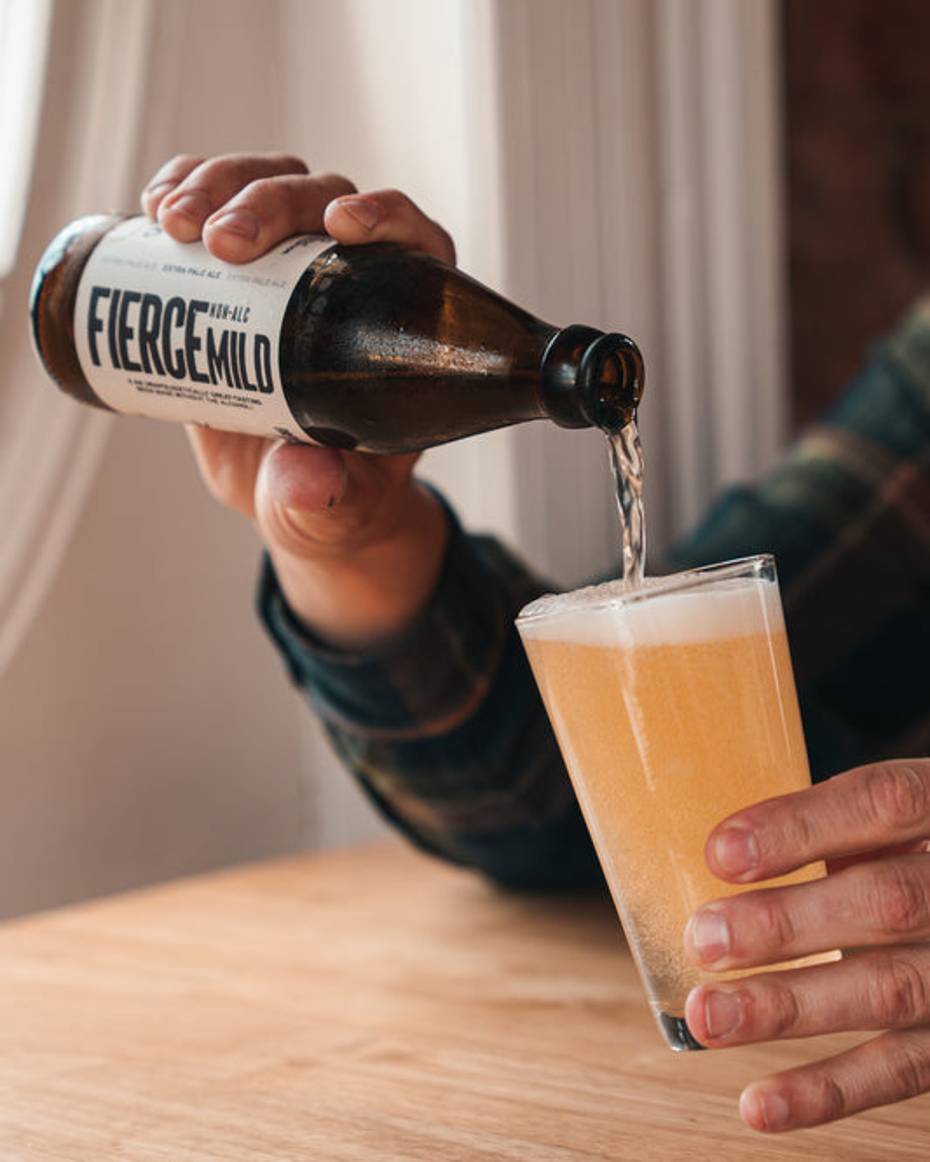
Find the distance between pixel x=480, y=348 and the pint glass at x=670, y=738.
Around 15.4 centimeters.
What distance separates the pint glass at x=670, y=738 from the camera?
The camera is 62.7 centimeters from the pint glass at x=670, y=738.
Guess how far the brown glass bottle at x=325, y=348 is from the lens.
68.4 centimeters, roughly.
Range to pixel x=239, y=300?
It's roughly 67.9 centimeters from the lens.
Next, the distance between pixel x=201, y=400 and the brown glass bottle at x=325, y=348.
I get 4.6 centimeters.
